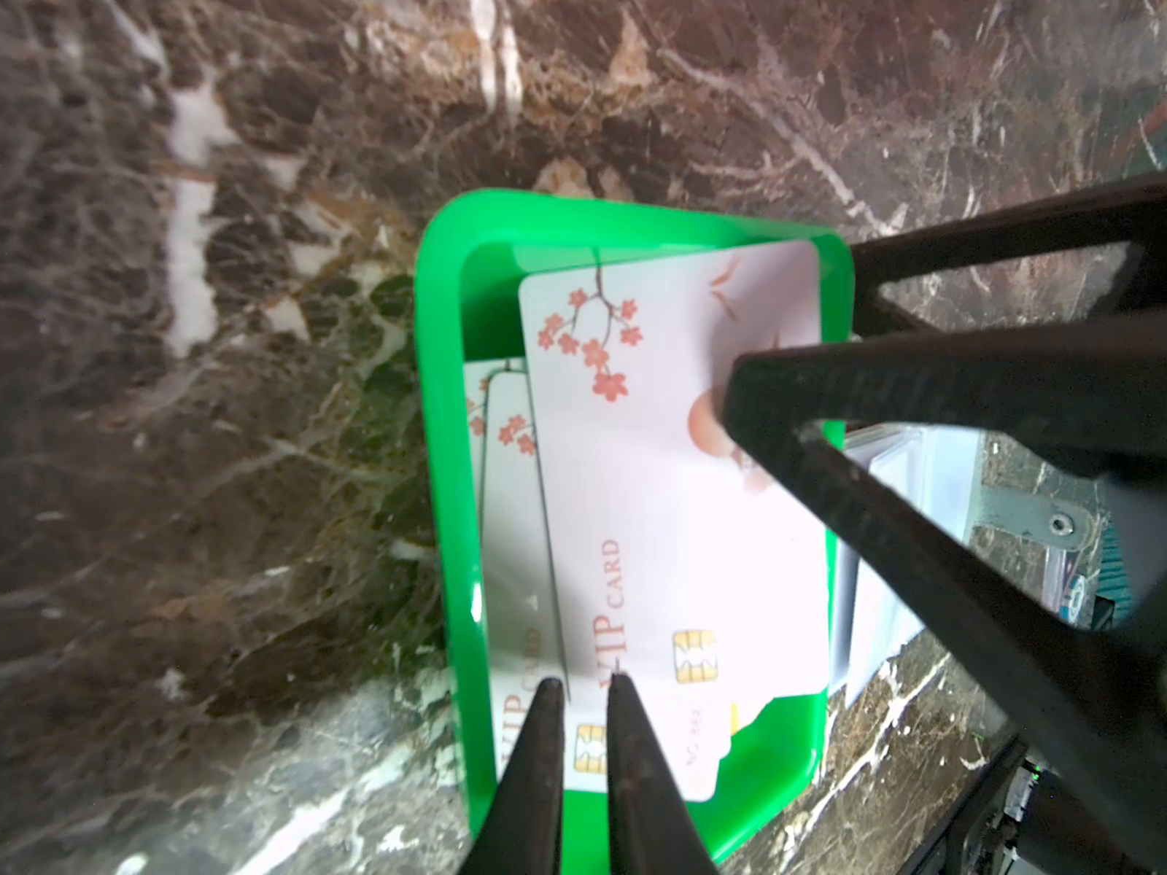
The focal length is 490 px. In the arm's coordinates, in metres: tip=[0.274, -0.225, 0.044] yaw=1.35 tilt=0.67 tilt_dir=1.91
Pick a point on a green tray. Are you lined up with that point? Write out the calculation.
Green tray: pixel (440, 454)
Spot straight below the gripper: (576, 705)
Gap right in the image ≈ -0.026 m
Gap up in the image ≈ 0.049 m
Image right, in the arm's axes = (cos(yaw), sin(yaw)) = (cos(1.35), sin(1.35)) = (0.219, 0.976)
Image up, in the arm's axes = (-sin(yaw), cos(yaw)) = (-0.976, 0.219)
Move = gap right × image right + gap up × image up = -0.026 × (0.219, 0.976) + 0.049 × (-0.976, 0.219) = (-0.054, -0.015) m
Target = tip + move = (0.274, -0.225) + (-0.054, -0.015) = (0.220, -0.240) m
Distance to move = √((-0.054)² + (-0.015)²) = 0.056 m
Lined up (within 0.02 m)? 0.056 ≥ 0.02, so no
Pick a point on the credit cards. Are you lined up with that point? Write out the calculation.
Credit cards: pixel (652, 493)
Spot straight below the gripper: (576, 705)
Gap right in the image ≈ 0.013 m
Gap up in the image ≈ 0.039 m
Image right, in the arm's axes = (cos(yaw), sin(yaw)) = (cos(1.35), sin(1.35)) = (0.219, 0.976)
Image up, in the arm's axes = (-sin(yaw), cos(yaw)) = (-0.976, 0.219)
Move = gap right × image right + gap up × image up = 0.013 × (0.219, 0.976) + 0.039 × (-0.976, 0.219) = (-0.035, 0.021) m
Target = tip + move = (0.274, -0.225) + (-0.035, 0.021) = (0.239, -0.204) m
Distance to move = √((-0.035)² + 0.021²) = 0.041 m
Lined up (within 0.02 m)? 0.041 ≥ 0.02, so no
